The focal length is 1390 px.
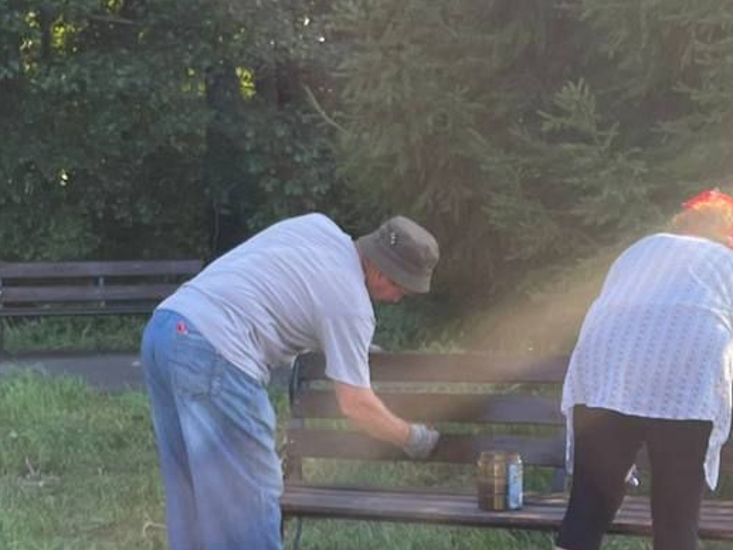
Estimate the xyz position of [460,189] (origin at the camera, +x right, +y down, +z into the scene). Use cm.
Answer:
(53, -48, 798)

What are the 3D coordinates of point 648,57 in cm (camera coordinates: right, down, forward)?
(146, -113, 726)

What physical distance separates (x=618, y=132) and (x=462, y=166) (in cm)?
96

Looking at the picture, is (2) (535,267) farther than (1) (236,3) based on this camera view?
No

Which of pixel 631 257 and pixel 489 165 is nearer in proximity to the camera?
pixel 631 257

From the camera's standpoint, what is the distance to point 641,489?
675 centimetres

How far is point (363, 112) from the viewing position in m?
7.99

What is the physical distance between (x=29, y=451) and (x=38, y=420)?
0.98 m

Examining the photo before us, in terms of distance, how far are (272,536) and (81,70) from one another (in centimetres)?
1270

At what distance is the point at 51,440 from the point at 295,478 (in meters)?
3.58

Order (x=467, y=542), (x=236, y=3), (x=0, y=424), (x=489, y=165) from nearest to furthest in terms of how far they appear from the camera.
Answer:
(x=467, y=542)
(x=489, y=165)
(x=0, y=424)
(x=236, y=3)

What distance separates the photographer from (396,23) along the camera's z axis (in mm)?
7915

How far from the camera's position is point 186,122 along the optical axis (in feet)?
55.4

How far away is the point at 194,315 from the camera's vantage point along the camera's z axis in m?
4.87

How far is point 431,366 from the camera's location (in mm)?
6135

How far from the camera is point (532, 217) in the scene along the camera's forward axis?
7517mm

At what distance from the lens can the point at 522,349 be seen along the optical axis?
817 cm

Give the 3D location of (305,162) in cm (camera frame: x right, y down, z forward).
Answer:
(-68, -130, 1691)

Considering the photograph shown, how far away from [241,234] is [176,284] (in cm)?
271

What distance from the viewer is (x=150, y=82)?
16.8 metres

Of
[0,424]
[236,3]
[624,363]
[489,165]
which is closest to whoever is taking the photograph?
[624,363]

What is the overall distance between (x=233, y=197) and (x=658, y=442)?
14.5m

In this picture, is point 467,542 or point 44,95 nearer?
point 467,542
